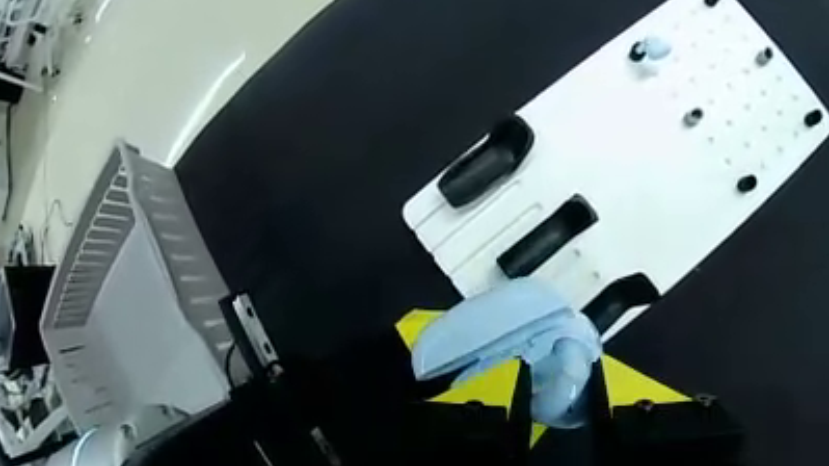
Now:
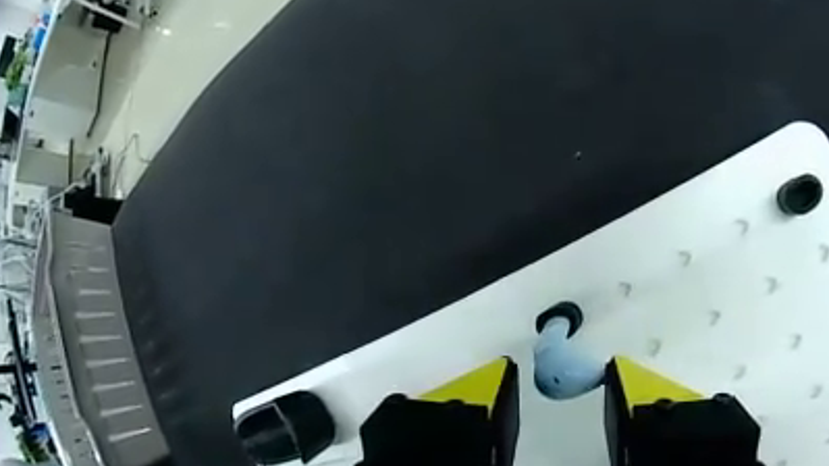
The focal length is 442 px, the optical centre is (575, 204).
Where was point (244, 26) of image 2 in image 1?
out of view
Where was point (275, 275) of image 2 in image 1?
[444, 90]
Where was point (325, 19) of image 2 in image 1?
out of view
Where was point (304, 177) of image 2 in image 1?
[463, 30]
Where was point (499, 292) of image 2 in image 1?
[605, 50]
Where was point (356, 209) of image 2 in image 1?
[509, 36]
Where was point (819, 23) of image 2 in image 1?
out of view
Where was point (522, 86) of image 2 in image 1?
out of view
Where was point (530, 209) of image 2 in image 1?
[608, 19]
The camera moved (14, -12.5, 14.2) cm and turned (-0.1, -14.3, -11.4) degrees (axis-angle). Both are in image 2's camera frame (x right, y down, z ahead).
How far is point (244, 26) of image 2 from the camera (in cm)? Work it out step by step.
In image 1: out of view, so can't triangulate
Depth by eye ≈ 19.7 cm
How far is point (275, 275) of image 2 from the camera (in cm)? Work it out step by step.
In image 1: (444, 90)
Lens distortion: too large to triangulate
Depth by eye ≈ 16.8 cm
